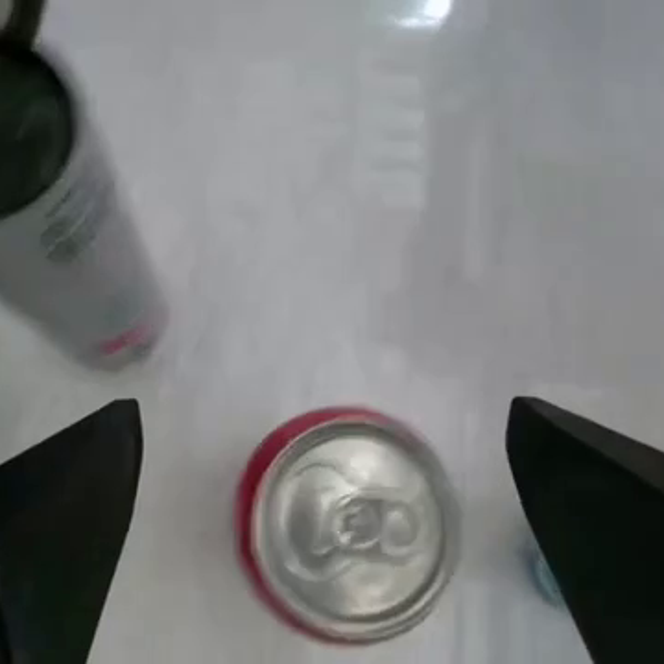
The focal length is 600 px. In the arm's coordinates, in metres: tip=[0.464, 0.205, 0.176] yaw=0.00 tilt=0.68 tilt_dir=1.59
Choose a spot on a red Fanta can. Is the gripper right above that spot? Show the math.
Red Fanta can: at (355, 522)
Spot straight below the gripper: (319, 466)
Error right in the picture ≈ 0.009 m
Error up in the picture ≈ -0.014 m
Picture right, in the arm's axes = (cos(yaw), sin(yaw)) = (cos(0.00), sin(0.00)) = (1.000, 0.000)
Picture up, in the arm's axes = (-sin(yaw), cos(yaw)) = (0.000, 1.000)
Move = error right × picture right + error up × picture up = 0.009 × (1.000, 0.000) + (-0.014) × (0.000, 1.000) = (0.009, -0.014) m
Goal = tip + move = (0.464, 0.205) + (0.009, -0.014) = (0.473, 0.191) m
Length of the move = √(0.009² + (-0.014)²) = 0.017 m
Lined up (within 0.02 m)? 0.017 < 0.02, so yes
